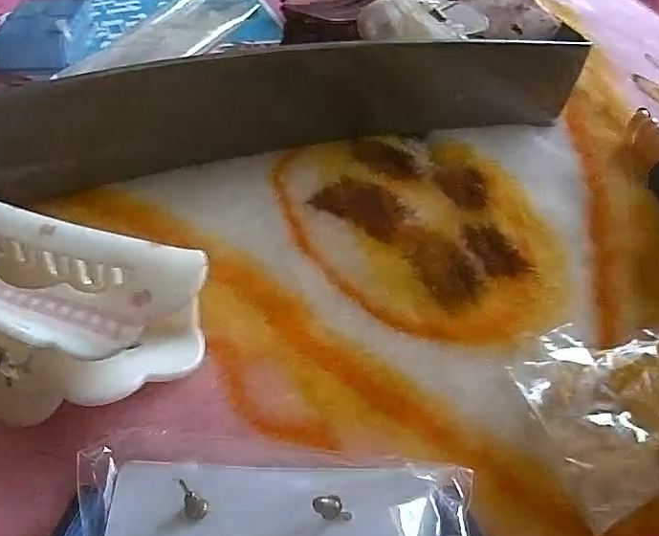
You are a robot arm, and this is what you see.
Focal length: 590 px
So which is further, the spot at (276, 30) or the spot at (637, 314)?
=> the spot at (276, 30)
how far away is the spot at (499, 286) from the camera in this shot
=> 17.2 centimeters
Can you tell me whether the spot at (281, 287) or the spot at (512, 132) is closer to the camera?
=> the spot at (281, 287)
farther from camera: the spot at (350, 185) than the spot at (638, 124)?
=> no
